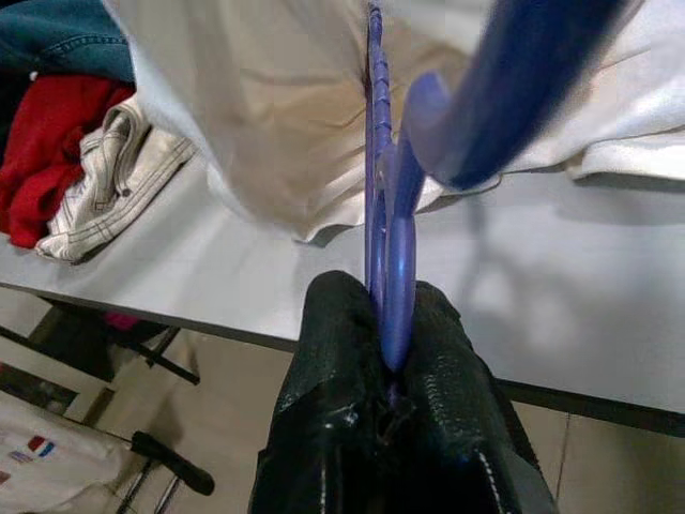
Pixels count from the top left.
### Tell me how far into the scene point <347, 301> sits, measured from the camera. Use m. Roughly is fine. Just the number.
0.07

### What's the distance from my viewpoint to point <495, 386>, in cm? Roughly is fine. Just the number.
6

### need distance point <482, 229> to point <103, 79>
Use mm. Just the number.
471

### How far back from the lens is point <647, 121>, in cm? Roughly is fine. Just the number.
13

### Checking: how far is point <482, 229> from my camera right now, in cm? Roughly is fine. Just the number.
18

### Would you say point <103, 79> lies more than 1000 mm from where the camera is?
No.

